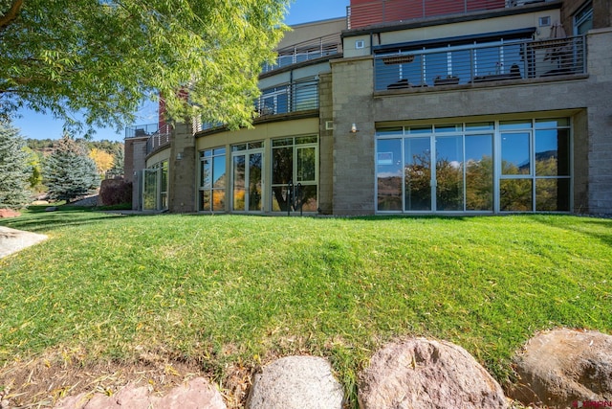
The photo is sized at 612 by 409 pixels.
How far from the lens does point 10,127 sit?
64.5 feet

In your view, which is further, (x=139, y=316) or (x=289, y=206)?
(x=289, y=206)

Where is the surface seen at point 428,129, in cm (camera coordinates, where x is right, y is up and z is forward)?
(382, 232, 998)

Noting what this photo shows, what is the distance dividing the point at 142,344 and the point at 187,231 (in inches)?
109

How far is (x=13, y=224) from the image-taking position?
9172mm

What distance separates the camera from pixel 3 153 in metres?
18.5

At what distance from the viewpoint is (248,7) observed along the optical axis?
21.4 feet

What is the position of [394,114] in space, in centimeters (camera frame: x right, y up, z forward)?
(268, 272, 971)

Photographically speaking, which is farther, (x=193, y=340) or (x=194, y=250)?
(x=194, y=250)

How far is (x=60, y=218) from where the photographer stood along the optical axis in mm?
10500

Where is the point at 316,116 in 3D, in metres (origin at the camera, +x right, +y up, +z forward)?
(0.39, 3.13, 11.41)

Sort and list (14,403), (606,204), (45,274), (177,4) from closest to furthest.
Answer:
(14,403) < (45,274) < (177,4) < (606,204)

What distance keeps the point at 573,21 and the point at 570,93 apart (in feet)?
13.0

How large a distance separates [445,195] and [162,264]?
332 inches

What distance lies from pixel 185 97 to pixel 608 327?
34.7 feet

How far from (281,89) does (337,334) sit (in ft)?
47.5

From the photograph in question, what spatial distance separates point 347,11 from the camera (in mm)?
14445

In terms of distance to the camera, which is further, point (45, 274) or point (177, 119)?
point (177, 119)

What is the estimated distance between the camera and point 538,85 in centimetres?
880

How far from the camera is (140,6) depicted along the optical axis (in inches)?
199

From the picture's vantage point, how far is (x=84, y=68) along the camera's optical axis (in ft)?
17.3

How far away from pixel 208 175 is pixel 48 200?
30337 mm

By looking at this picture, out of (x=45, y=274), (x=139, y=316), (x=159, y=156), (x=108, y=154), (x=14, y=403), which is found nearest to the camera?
(x=14, y=403)
